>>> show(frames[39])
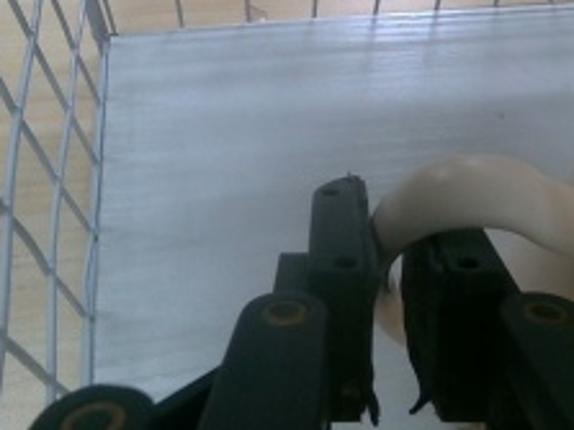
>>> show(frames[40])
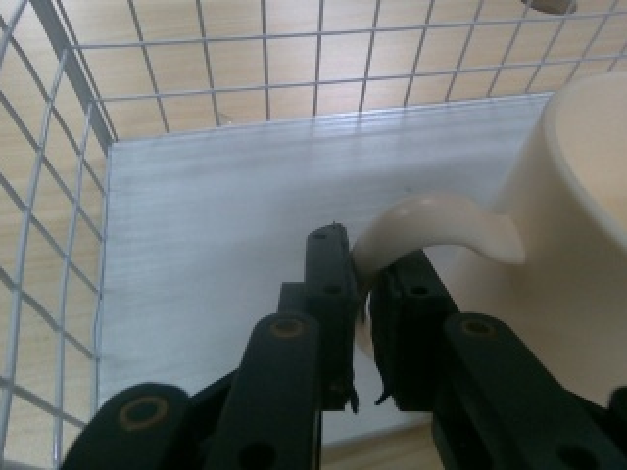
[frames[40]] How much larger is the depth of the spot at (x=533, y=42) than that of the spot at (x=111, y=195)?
about 118 millimeters
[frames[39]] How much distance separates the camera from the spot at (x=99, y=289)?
about 161 millimeters
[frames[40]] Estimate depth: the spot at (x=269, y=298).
about 171 millimeters
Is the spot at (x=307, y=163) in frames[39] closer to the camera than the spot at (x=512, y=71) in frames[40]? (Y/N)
Y
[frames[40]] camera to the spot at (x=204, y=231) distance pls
about 188 millimeters
